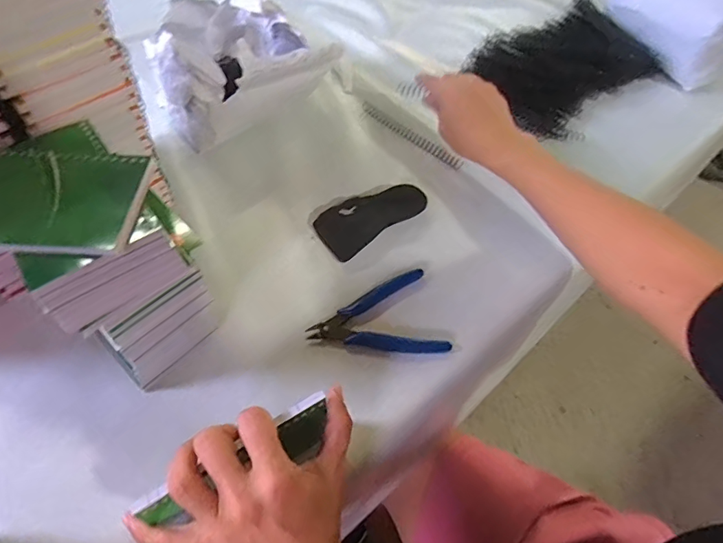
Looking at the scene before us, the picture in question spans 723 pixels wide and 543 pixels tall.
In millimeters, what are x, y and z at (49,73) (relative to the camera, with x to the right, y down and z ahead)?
(-225, -143, 323)

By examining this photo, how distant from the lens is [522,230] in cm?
50.2

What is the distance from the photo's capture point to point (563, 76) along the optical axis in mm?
605

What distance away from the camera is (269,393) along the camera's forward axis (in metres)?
0.399

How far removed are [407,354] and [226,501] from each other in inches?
7.76

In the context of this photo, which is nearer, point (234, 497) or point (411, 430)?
point (234, 497)

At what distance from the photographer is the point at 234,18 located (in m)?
0.574

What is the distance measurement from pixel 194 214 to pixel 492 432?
38.35 inches

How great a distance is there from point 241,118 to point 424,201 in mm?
212

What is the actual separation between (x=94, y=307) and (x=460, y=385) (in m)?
0.323

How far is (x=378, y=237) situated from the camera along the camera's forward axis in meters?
0.484

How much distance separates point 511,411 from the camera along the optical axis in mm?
1209

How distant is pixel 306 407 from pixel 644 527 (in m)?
0.380

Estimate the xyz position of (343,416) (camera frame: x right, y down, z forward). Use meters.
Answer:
(-0.013, 0.099, 0.324)

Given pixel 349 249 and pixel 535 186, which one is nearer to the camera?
pixel 535 186

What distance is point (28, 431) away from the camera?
1.178 ft

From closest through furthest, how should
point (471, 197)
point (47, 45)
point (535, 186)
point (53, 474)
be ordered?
point (47, 45) → point (53, 474) → point (535, 186) → point (471, 197)

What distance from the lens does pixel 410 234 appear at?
19.27 inches

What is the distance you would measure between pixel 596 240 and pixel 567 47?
35.2cm

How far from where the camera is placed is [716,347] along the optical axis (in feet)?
1.065

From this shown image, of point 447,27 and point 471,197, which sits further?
point 447,27

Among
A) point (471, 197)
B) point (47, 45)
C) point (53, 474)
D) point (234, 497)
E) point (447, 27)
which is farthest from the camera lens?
point (447, 27)

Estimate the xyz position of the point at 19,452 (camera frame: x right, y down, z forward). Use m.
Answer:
(-0.266, 0.140, 0.350)
